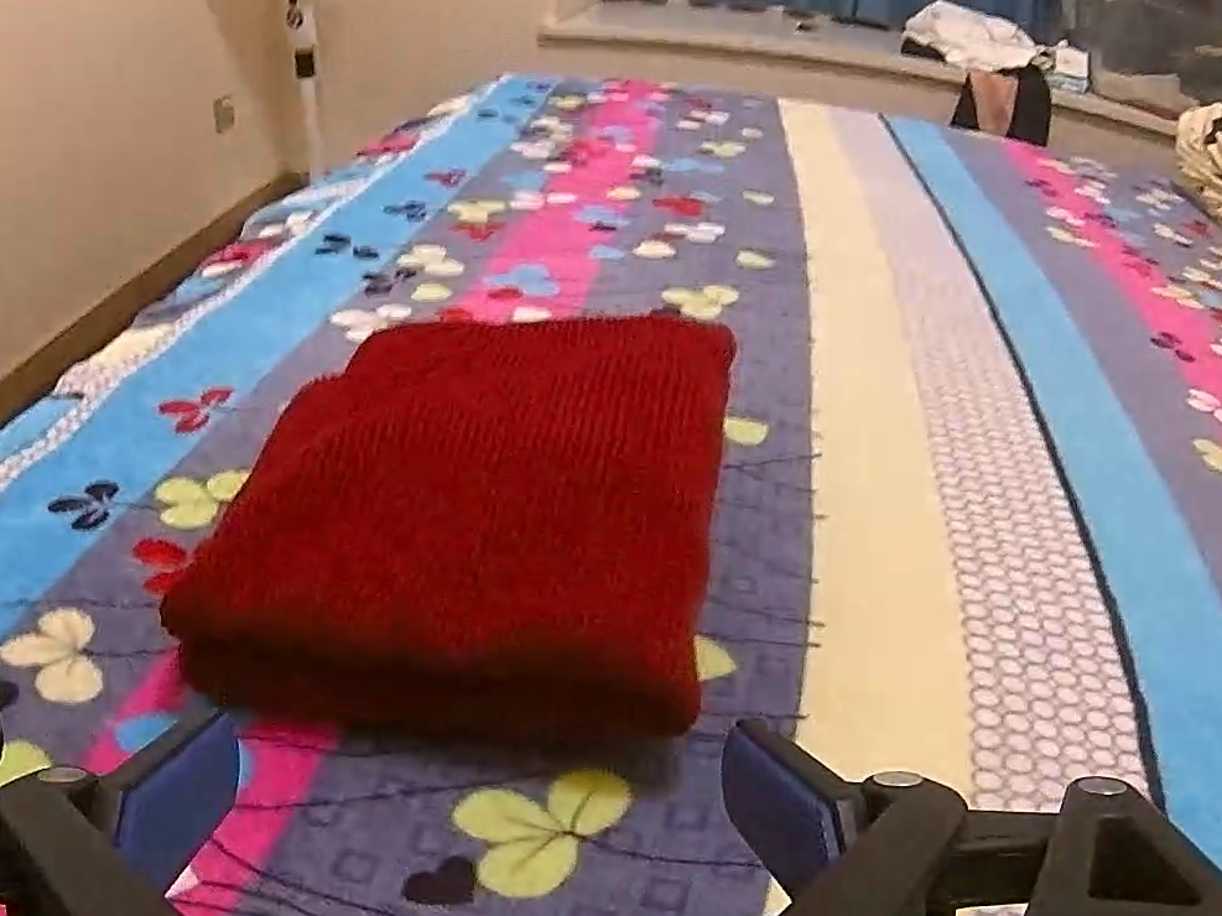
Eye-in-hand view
Set the gripper width for the folded red knit: how wide is it?
(A) 24.1 centimetres
(B) 56.3 centimetres
(C) 36.9 centimetres
A
Ranking the floral blanket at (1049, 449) and the folded red knit by distance from the camera, which comes out farther?
(A) the folded red knit
(B) the floral blanket
B
